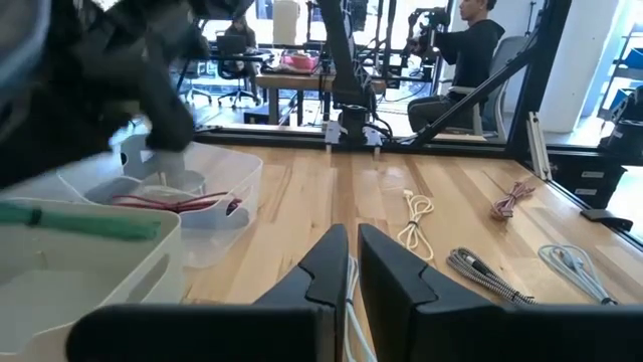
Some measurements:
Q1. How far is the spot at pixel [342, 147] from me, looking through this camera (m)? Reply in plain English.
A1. About 0.73 m.

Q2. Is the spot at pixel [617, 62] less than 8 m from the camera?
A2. Yes

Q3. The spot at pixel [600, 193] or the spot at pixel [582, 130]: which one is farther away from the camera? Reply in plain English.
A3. I'd go with the spot at pixel [582, 130].

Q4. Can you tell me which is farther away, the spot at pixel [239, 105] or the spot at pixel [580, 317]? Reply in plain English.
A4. That would be the spot at pixel [239, 105].

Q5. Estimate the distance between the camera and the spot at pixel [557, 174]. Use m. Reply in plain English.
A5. 0.72 m.

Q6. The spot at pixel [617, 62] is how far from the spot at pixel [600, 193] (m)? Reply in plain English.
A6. Roughly 3.91 m in a straight line.

